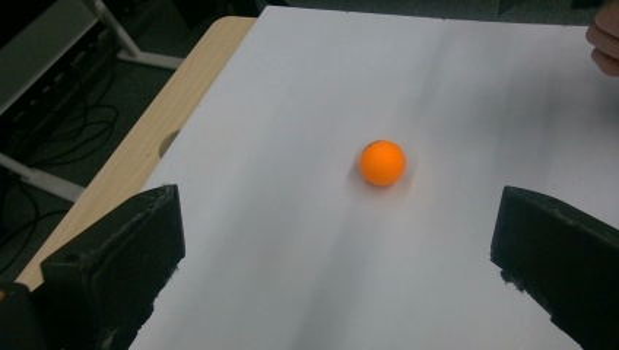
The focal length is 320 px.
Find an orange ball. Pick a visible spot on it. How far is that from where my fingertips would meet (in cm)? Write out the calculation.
Where the fingertips would meet: pixel (336, 196), depth ≈ 11.4 cm
Orange ball: pixel (383, 156), depth ≈ 26.6 cm
Forward = object depth - fingertip depth = 26.6 - 11.4 = 15.2 cm
Right of the fingertips ≈ 5.2 cm
Down from the fingertips ≈ -2.3 cm
Distance = sqrt(forward^2 + right^2 + down^2) = sqrt(15.2^2 + 5.2^2 + (-2.3)^2) = 16.2 cm
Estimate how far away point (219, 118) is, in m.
0.375
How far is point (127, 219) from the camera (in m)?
0.065
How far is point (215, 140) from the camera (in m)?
0.359
